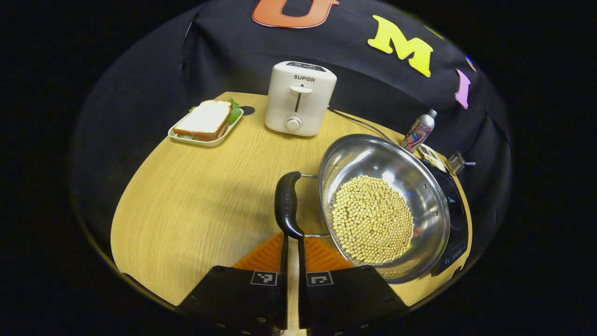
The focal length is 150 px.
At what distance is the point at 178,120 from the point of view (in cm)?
41.3

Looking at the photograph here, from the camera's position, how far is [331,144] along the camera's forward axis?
19.7 centimetres

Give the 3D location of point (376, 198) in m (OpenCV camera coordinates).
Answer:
(0.139, 0.054, 0.232)

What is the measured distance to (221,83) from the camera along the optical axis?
0.416 m

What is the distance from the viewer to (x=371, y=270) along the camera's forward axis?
0.205 ft

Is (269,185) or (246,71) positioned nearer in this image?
(269,185)

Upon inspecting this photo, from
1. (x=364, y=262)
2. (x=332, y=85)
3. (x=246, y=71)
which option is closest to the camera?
(x=364, y=262)

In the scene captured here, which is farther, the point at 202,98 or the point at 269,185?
the point at 202,98

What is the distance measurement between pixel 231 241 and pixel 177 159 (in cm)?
18.4

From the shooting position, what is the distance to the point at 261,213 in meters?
0.182

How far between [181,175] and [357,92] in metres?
0.616

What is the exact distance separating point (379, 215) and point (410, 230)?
0.266 ft

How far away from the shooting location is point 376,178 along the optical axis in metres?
0.258

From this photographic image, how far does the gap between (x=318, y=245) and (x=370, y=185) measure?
0.180 m

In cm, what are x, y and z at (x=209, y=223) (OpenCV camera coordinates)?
(-11.2, 7.5, 15.5)

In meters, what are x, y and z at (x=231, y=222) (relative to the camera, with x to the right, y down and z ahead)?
(-0.083, 0.073, 0.164)

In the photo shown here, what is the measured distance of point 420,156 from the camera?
0.394m

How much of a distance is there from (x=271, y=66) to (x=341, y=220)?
0.553 metres

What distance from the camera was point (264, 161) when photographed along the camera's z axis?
0.240m

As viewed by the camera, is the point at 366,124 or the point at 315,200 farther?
the point at 366,124

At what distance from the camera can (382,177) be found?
25.7cm

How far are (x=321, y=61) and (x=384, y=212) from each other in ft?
1.794

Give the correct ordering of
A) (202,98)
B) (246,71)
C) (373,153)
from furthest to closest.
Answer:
1. (202,98)
2. (246,71)
3. (373,153)
